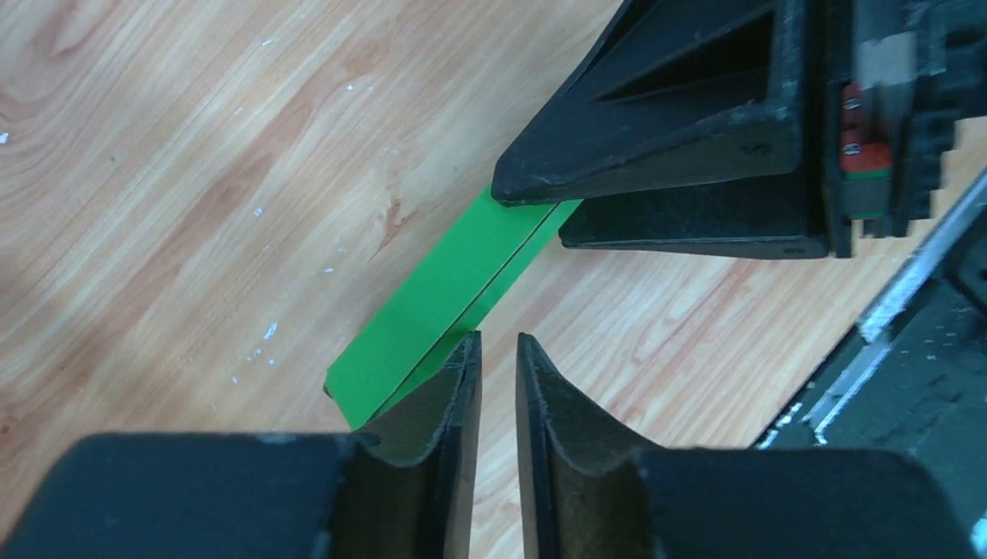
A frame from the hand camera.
### aligned with the green card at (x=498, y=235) within 1 cm?
Nope

### What's the remaining forward stroke to the green card?
2.0 cm

